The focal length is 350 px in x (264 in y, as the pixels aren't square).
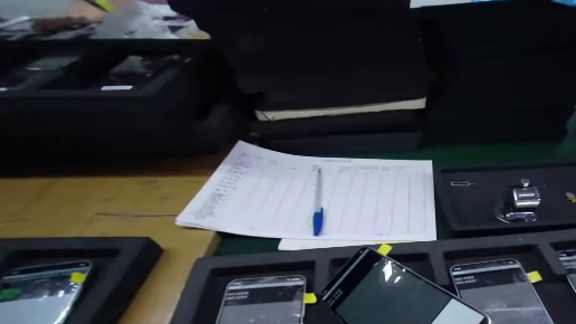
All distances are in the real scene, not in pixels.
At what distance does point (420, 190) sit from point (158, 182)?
0.36 meters

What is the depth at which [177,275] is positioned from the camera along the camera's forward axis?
0.39 metres

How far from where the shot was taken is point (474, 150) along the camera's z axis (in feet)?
1.81

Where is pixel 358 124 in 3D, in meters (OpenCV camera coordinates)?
(0.108, -0.076, 0.561)

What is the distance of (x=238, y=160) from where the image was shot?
565 mm

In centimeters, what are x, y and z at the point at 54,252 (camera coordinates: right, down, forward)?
(-22.2, 12.5, 43.2)

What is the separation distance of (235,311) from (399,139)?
40.9cm

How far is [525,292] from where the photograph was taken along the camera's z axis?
26.4cm

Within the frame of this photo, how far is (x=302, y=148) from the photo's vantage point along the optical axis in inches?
23.30

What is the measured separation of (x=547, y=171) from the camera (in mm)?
432

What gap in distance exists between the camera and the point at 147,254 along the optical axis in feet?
1.34

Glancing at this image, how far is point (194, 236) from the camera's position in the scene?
0.45 meters

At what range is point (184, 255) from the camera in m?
0.42

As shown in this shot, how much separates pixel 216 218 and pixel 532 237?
0.37 m

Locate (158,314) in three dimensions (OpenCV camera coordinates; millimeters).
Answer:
(-118, 187, 356)
